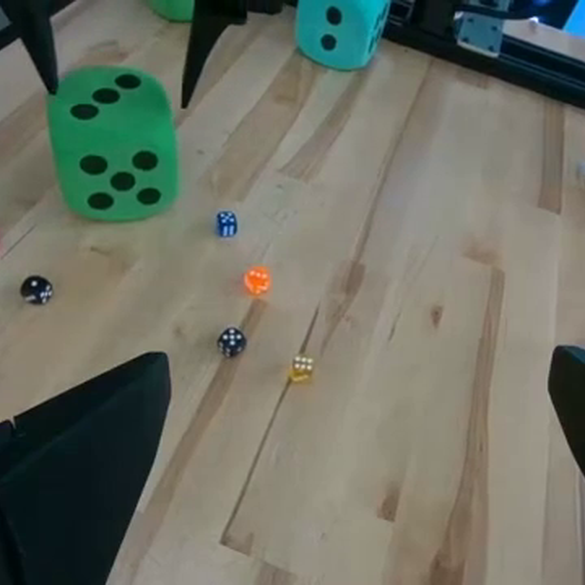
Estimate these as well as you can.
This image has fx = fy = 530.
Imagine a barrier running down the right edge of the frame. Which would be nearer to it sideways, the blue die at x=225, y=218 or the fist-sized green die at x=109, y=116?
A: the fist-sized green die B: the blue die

B

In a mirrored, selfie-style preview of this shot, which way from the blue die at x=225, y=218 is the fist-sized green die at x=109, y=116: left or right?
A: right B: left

A

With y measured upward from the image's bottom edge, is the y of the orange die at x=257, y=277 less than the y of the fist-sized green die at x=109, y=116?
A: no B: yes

B

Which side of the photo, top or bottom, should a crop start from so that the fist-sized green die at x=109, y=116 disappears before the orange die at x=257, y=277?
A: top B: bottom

A

